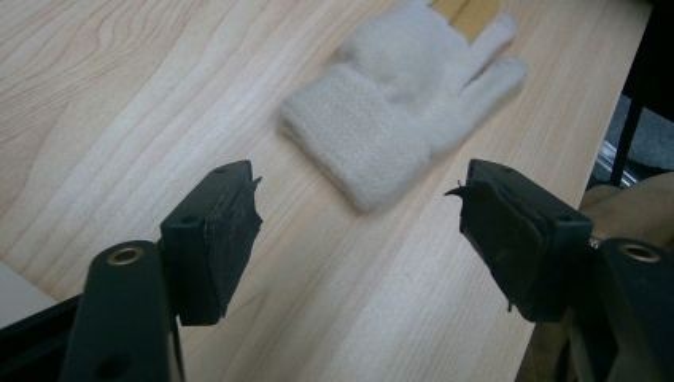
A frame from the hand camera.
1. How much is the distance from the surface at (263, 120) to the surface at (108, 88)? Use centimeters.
7.9
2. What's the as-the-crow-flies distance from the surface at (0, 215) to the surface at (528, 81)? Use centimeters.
31.0
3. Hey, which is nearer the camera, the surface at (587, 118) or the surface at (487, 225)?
surface at (487, 225)
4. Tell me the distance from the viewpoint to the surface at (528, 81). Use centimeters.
24.5
